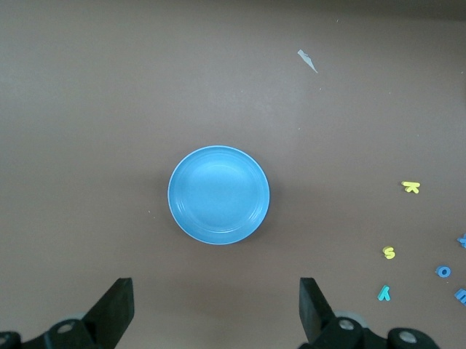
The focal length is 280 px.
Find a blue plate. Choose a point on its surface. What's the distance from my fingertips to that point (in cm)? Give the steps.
Where the fingertips would meet: at (217, 284), depth ≈ 16.4 cm
Blue plate: at (219, 194), depth ≈ 56.7 cm
Ahead = object depth - fingertip depth = 56.7 - 16.4 = 40.3 cm
Right of the fingertips ≈ -2.1 cm
Down from the fingertips ≈ -2.8 cm
Total distance = sqrt(ahead^2 + right^2 + down^2) = sqrt(40.3^2 + (-2.1)^2 + (-2.8)^2) = 40.5 cm
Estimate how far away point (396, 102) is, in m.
0.540
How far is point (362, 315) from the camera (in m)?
0.609
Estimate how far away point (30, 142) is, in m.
0.562
